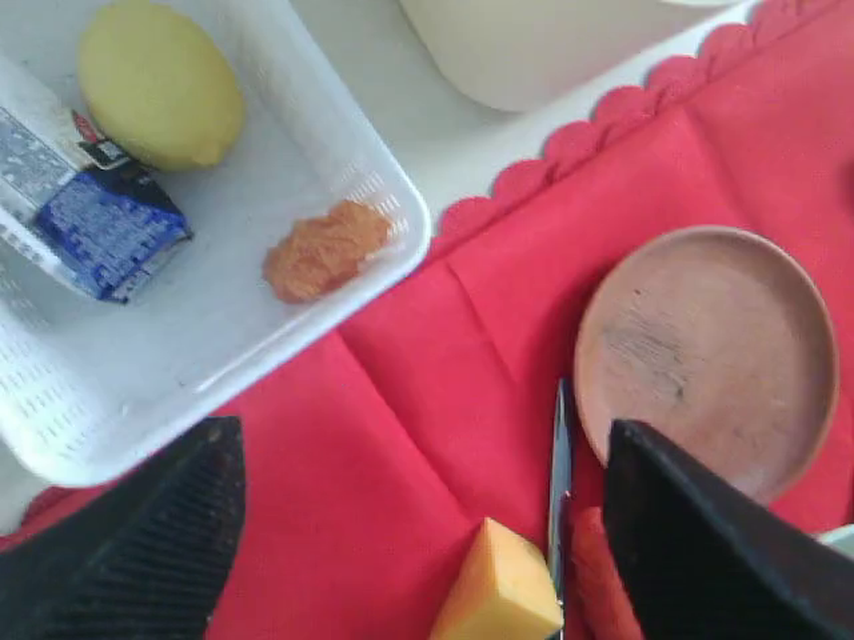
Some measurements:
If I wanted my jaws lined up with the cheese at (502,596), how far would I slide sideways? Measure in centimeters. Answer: My estimate is 3.0 centimeters right.
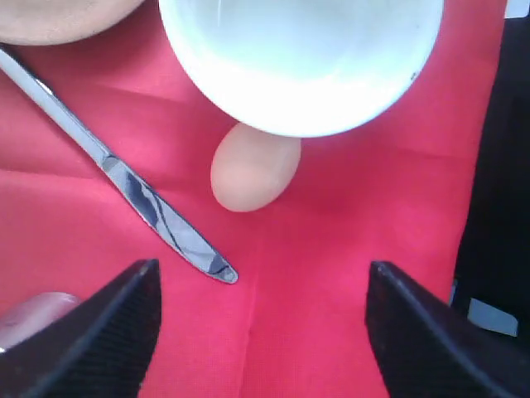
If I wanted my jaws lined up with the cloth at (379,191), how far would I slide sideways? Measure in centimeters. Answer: My estimate is 6.8 centimeters right.
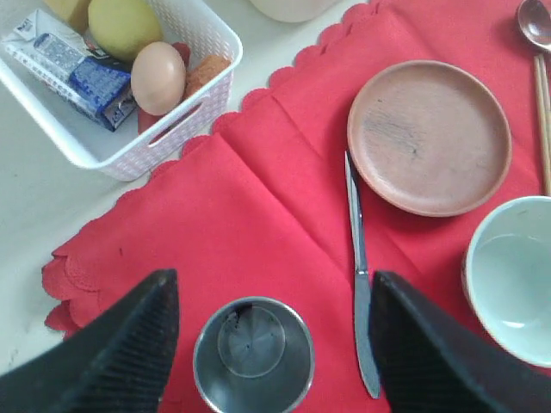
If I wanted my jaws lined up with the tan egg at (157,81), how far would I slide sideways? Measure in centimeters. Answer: My estimate is 8.9 centimeters left.
